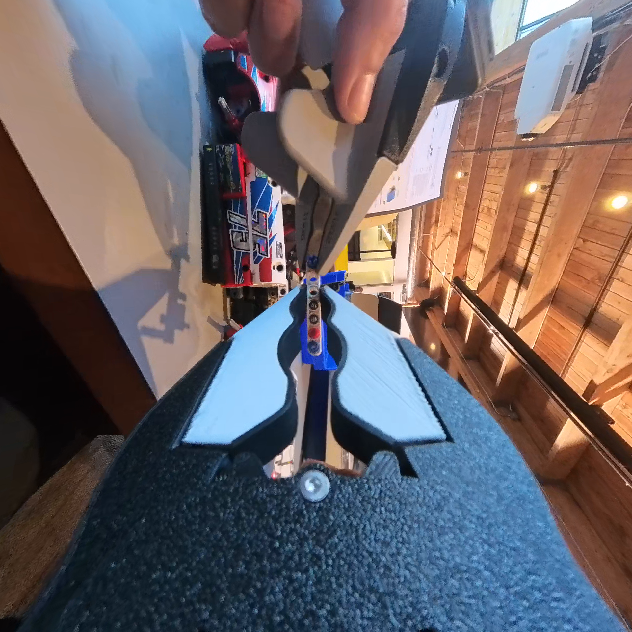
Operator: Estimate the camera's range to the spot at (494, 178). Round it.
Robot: The depth is 461cm.
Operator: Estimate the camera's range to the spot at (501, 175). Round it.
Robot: The depth is 441cm.
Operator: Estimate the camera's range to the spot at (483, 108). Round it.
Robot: The depth is 443cm.
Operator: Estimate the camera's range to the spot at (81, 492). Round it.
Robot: The depth is 76cm.
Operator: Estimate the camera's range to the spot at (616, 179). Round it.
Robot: The depth is 261cm.
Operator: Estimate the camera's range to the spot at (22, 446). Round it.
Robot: The depth is 14cm.
